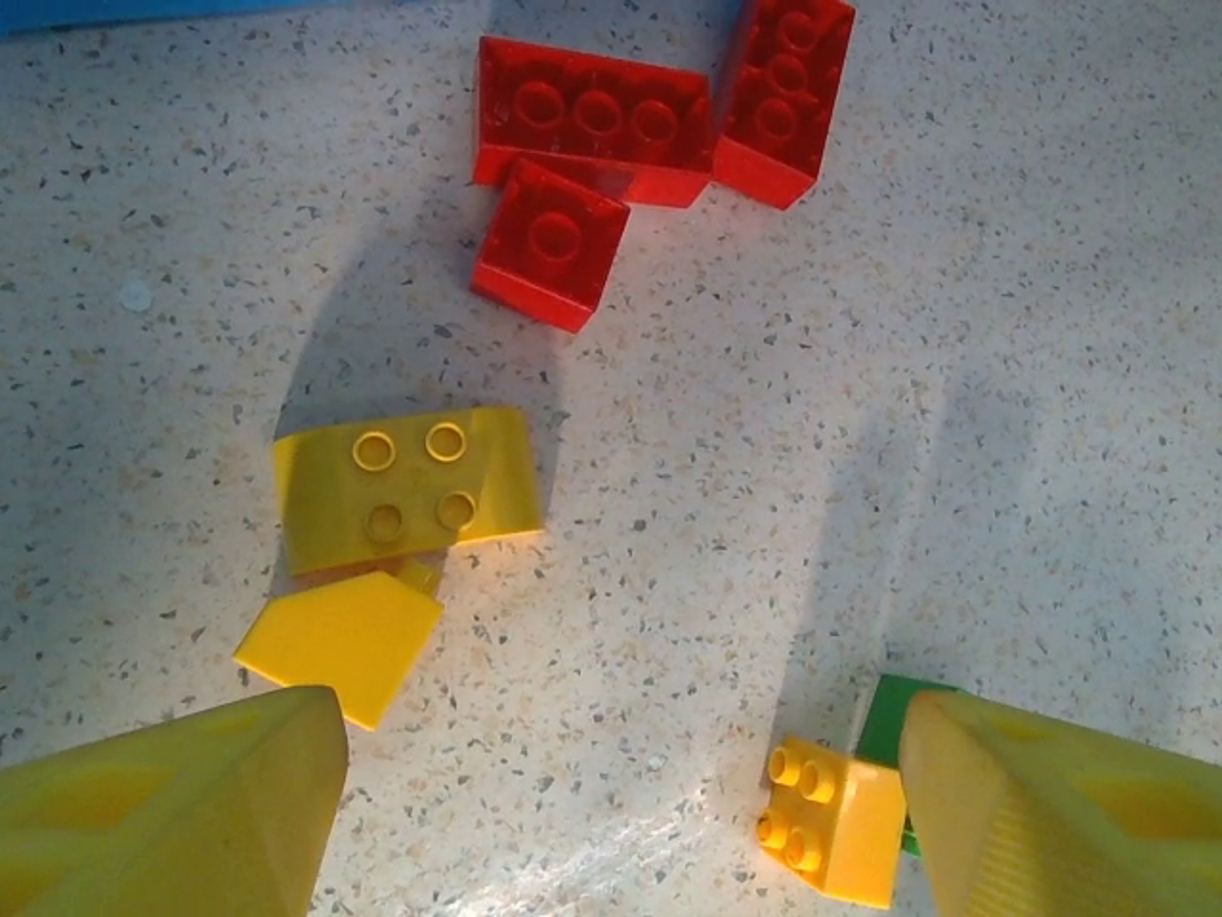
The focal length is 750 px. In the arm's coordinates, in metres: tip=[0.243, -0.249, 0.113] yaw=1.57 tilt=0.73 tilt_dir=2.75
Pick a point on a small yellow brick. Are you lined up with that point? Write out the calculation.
Small yellow brick: at (833, 822)
Going straight down, the gripper lands at: (492, 665)
Error right in the image ≈ 0.078 m
Error up in the image ≈ -0.036 m
Image right, in the arm's axes = (cos(yaw), sin(yaw)) = (cos(1.57), sin(1.57)) = (0.001, 1.000)
Image up, in the arm's axes = (-sin(yaw), cos(yaw)) = (-1.000, 0.001)
Move = error right · image right + error up · image up = 0.078 · (0.001, 1.000) + (-0.036) · (-1.000, 0.001) = (0.036, 0.078) m
Goal = tip + move = (0.243, -0.249) + (0.036, 0.078) = (0.279, -0.171) m
Distance to move = √(0.036² + 0.078²) = 0.086 m
Lined up (within 0.02 m)? 0.086 ≥ 0.02, so no
